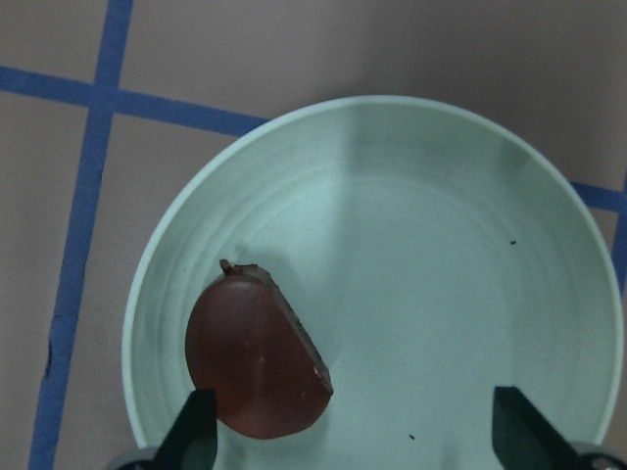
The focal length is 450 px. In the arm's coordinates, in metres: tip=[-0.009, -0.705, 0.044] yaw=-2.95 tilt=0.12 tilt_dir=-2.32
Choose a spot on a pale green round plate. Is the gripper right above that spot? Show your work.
Pale green round plate: at (441, 264)
Going straight down, the gripper lands at: (336, 365)
Gap right in the image: about 0.047 m
Gap up in the image: about 0.043 m
Image right, in the arm's axes = (cos(yaw), sin(yaw)) = (cos(-2.95), sin(-2.95)) = (-0.982, -0.190)
Image up, in the arm's axes = (-sin(yaw), cos(yaw)) = (0.190, -0.982)
Move = gap right * image right + gap up * image up = 0.047 * (-0.982, -0.190) + 0.043 * (0.190, -0.982) = (-0.038, -0.051) m
New position = tip + move = (-0.009, -0.705) + (-0.038, -0.051) = (-0.047, -0.756) m
Distance to move = sqrt((-0.038)^2 + (-0.051)^2) = 0.064 m
Lined up (within 0.02 m)? 0.064 >= 0.02, so no
